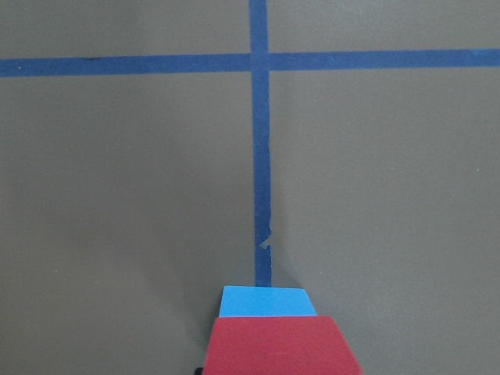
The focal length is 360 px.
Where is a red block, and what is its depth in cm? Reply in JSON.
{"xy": [281, 347], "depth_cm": 13.0}
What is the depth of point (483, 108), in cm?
20.8
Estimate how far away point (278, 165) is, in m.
0.210
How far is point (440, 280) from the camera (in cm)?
21.5
